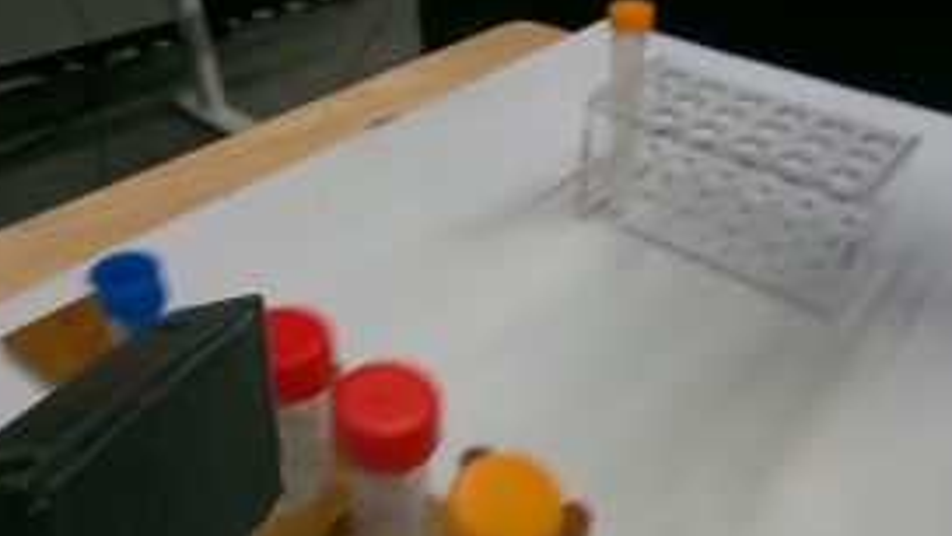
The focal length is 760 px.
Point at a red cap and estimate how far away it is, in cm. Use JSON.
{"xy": [386, 397], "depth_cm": 14.5}
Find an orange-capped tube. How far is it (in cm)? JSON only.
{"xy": [505, 502], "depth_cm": 13.5}
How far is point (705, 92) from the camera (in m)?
0.42
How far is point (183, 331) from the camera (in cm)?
7.4
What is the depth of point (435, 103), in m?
0.55
